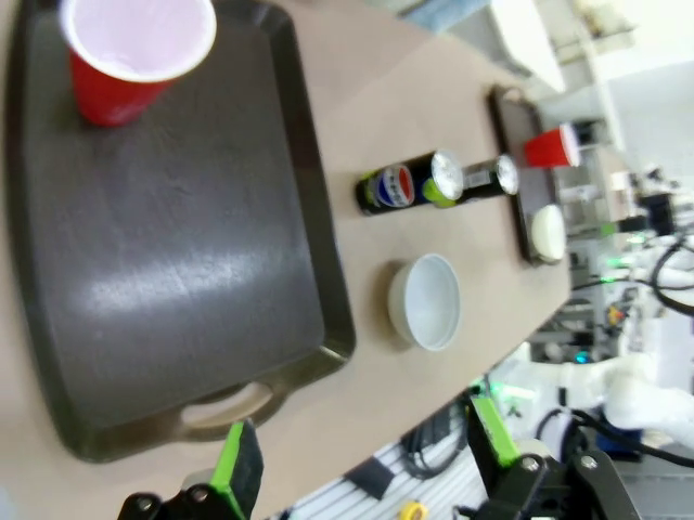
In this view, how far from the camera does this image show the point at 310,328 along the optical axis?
0.406 meters

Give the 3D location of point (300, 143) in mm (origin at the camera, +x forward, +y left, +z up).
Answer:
(395, 39, 130)

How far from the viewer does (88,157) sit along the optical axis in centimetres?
26.0

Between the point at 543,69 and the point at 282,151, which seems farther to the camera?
the point at 543,69

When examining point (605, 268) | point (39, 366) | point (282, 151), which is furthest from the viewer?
point (605, 268)

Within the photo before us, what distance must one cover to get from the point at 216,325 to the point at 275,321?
0.064 metres

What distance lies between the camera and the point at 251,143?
37.1 centimetres

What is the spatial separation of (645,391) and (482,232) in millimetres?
571

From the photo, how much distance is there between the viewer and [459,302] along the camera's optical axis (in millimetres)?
502

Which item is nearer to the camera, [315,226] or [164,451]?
[164,451]

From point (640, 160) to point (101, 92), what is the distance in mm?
4992

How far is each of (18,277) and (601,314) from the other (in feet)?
9.564

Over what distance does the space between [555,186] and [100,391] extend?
0.998 meters

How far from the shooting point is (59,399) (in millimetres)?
229

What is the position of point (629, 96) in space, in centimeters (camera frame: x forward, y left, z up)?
(323.9, -326.1, 192.5)

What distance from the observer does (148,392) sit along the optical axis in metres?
0.283

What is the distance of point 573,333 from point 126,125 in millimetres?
2949

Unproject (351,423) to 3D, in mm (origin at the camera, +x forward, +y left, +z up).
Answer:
(446, -16, -185)

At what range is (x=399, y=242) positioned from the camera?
1.675ft

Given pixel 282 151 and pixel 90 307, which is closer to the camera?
pixel 90 307

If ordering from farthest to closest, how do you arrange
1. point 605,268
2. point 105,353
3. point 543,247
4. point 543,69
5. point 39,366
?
point 605,268 > point 543,69 > point 543,247 > point 105,353 > point 39,366

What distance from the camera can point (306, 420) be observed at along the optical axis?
39.6cm

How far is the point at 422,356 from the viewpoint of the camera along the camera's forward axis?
534mm
